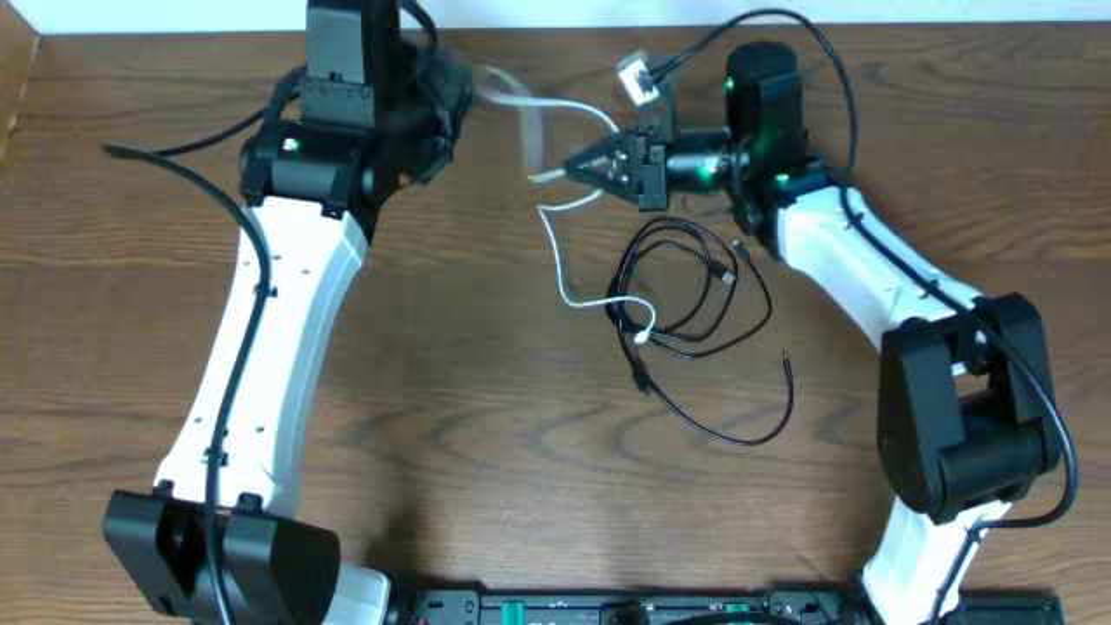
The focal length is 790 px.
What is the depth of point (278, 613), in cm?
43.6
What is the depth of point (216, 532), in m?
0.465
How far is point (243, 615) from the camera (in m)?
0.451
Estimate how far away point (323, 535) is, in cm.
46.9
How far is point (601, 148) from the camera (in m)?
0.735
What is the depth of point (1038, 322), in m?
0.474
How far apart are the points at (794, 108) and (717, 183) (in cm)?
10.2
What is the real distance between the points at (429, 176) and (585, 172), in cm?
16.7
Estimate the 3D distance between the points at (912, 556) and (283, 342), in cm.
47.0
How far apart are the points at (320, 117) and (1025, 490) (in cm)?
51.8
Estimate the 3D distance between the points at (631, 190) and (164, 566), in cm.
49.1
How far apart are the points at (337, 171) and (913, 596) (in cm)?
52.9
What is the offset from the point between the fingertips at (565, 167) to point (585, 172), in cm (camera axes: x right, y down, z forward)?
2.0, 0.6, -0.4
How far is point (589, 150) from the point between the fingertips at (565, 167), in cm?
3.1
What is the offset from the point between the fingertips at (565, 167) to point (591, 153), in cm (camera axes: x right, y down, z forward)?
2.4, -1.0, -1.9
